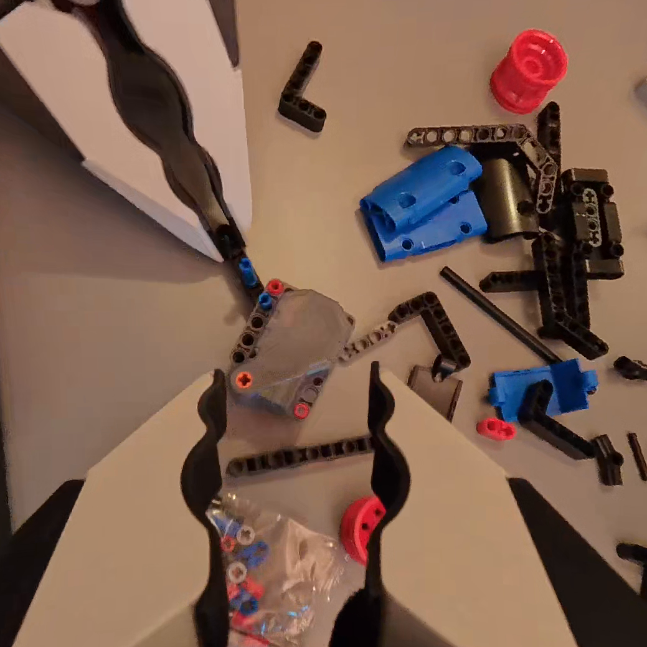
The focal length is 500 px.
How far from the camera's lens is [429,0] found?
1.023 feet

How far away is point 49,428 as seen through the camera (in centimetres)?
18.9

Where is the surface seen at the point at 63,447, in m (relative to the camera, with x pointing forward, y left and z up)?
(0.187, 0.103, -0.050)

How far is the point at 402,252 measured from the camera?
0.809 ft

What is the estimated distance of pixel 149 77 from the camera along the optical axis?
0.26m

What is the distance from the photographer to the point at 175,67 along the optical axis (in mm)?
185

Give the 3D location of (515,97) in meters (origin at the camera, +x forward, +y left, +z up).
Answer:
(0.294, -0.098, 0.111)

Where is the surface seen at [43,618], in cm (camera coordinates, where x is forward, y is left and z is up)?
(5.9, 3.8, -3.9)

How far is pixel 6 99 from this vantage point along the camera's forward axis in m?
0.17

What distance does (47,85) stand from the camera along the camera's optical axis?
174 mm

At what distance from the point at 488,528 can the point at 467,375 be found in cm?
16.7

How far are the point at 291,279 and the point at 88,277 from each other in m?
0.09

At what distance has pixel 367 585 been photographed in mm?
76

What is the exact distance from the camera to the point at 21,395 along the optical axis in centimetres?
19.1
